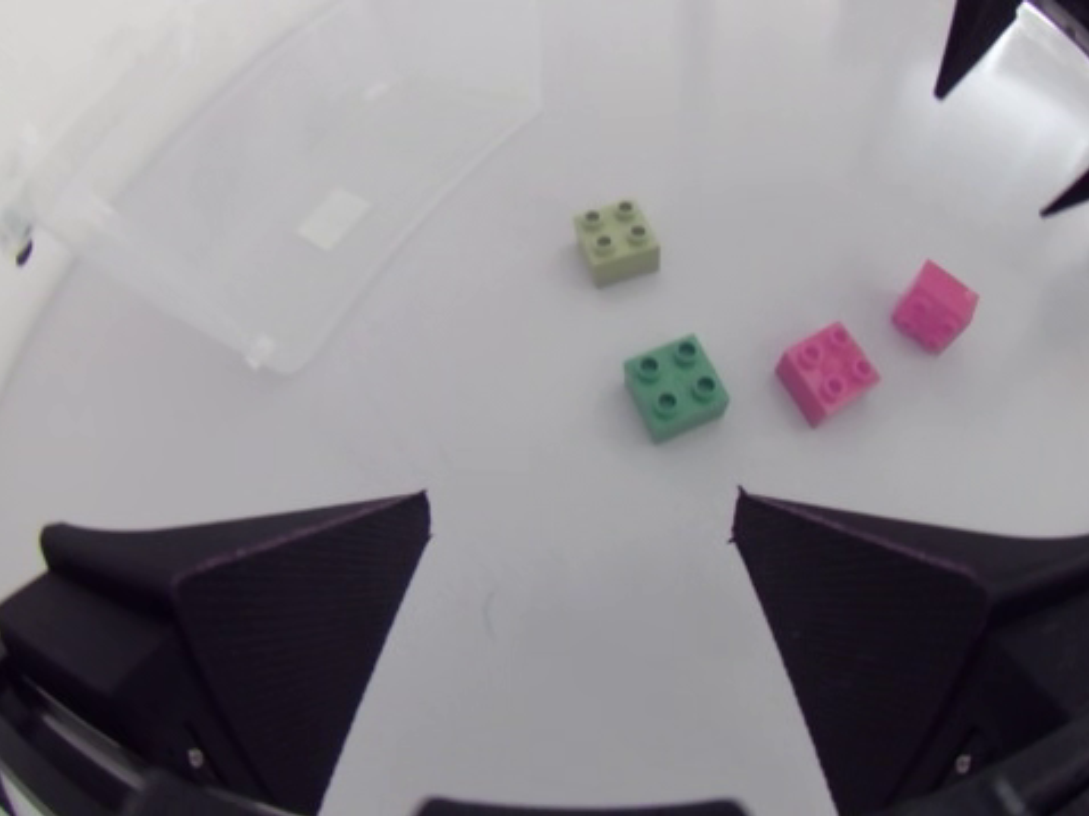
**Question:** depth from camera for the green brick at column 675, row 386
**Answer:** 19.3 centimeters.

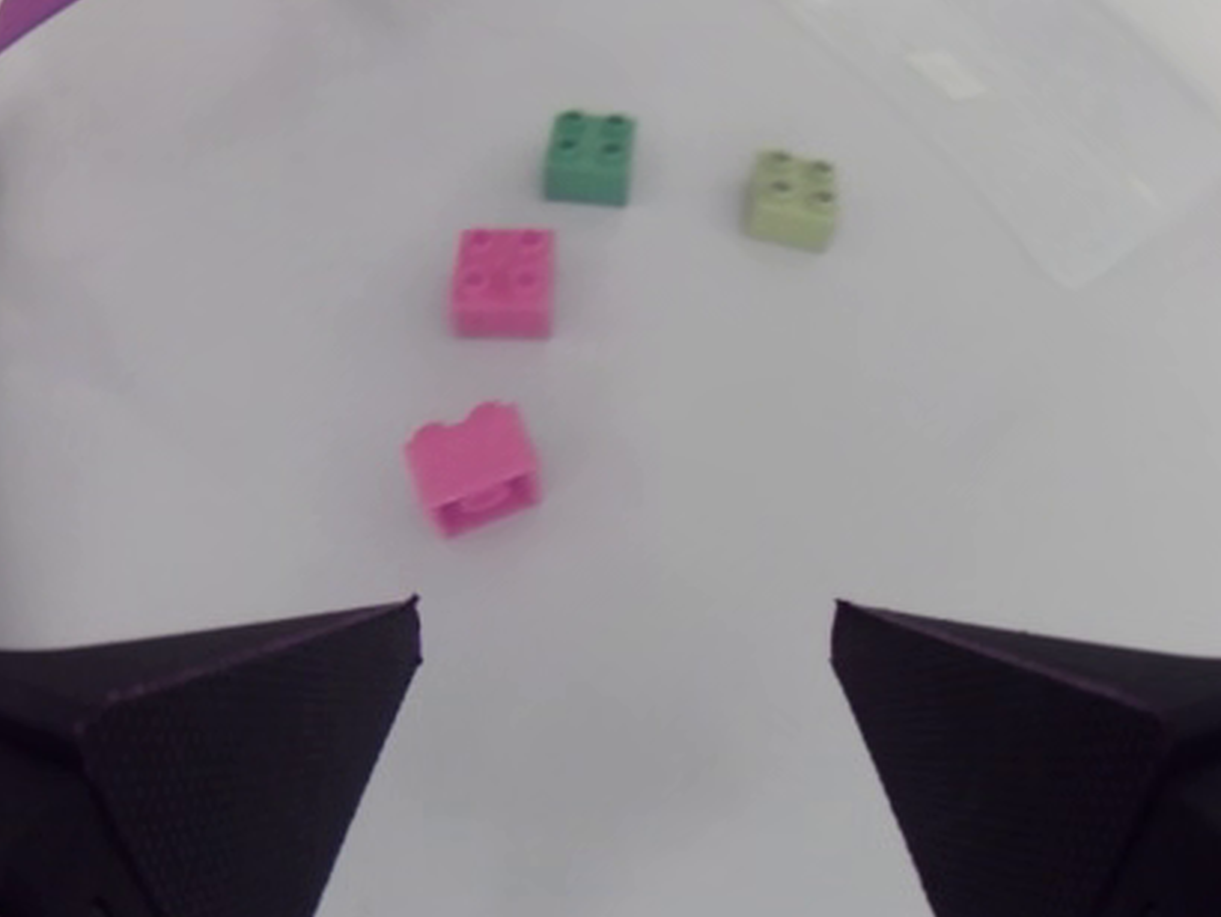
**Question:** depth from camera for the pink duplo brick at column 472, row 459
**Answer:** 17.1 centimeters.

